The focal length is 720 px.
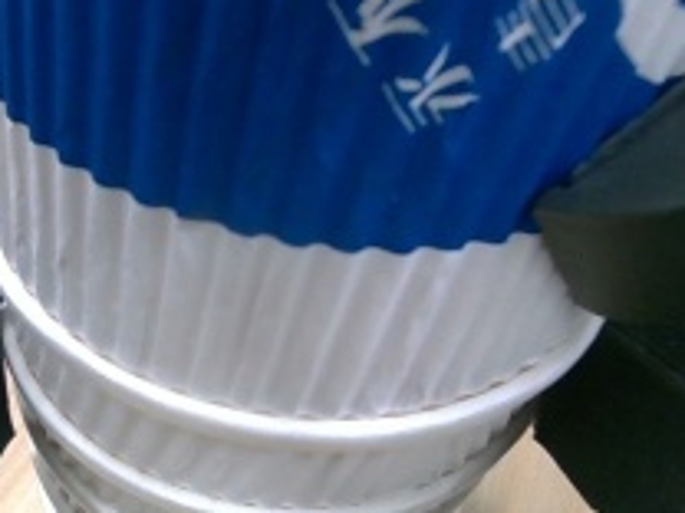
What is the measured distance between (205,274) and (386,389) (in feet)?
0.061

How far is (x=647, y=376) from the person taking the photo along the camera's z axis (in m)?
0.080

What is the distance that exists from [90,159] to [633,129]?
0.039 meters

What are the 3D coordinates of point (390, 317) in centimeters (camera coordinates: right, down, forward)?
(0.3, 0.5, 5.6)

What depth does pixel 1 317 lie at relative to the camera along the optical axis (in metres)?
0.082

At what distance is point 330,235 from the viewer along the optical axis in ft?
0.167

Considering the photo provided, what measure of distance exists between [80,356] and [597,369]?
0.057 m

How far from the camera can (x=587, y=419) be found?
0.088 m

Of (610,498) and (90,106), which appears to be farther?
(610,498)

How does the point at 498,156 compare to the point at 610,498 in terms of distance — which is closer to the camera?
the point at 498,156

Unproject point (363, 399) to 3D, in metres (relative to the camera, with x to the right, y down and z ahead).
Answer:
(0.002, 0.012, 0.061)

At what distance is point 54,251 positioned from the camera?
0.195 feet

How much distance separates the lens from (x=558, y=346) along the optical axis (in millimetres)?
70

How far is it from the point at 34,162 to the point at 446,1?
0.034 meters

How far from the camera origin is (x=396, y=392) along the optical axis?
0.203 ft

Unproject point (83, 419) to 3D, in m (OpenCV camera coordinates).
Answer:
(-0.026, 0.017, 0.069)

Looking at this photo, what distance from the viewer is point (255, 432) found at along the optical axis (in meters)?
0.061

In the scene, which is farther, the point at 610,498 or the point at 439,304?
the point at 610,498

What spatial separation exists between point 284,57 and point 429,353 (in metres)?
0.028

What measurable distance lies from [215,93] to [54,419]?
46 mm

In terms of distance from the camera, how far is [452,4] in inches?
1.69
